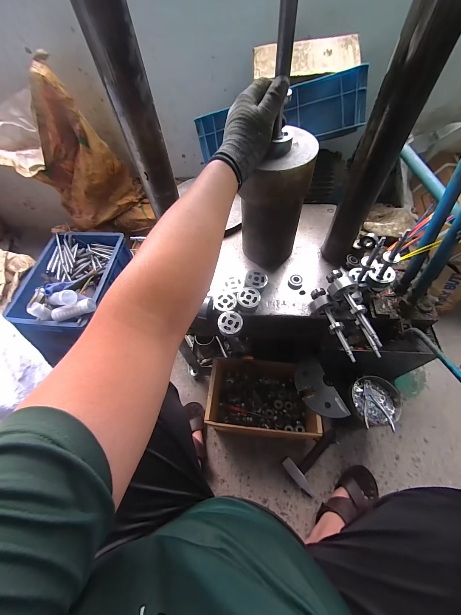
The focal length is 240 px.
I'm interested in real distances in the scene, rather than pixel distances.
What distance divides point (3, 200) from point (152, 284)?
156.7cm

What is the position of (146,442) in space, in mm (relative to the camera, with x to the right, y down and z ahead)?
(-74, 119, 214)

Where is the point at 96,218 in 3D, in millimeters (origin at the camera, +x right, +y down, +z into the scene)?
(-567, -373, 1026)

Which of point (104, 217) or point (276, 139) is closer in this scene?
point (276, 139)

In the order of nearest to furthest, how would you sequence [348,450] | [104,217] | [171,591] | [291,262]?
[171,591]
[291,262]
[348,450]
[104,217]

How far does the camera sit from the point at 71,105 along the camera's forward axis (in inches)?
30.27

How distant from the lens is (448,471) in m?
0.739

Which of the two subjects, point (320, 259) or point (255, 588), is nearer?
point (255, 588)

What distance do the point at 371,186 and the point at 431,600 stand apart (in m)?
0.593

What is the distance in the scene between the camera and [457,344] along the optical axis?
951mm

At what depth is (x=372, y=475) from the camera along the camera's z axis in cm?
73.0

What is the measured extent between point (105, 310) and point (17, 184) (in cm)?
136.2

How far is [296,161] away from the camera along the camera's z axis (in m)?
0.396

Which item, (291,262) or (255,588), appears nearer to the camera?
(255,588)

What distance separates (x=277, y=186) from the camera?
1.345ft

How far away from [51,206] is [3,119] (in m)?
0.408

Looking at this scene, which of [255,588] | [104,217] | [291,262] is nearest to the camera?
[255,588]

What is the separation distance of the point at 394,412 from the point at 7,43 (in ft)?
5.301

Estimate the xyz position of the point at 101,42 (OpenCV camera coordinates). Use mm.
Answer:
(-162, -332, 306)

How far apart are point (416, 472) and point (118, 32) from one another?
1.196 metres

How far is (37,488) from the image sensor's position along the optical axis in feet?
0.463

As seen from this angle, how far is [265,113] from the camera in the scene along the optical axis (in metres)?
0.328

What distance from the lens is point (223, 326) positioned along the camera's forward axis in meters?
0.512
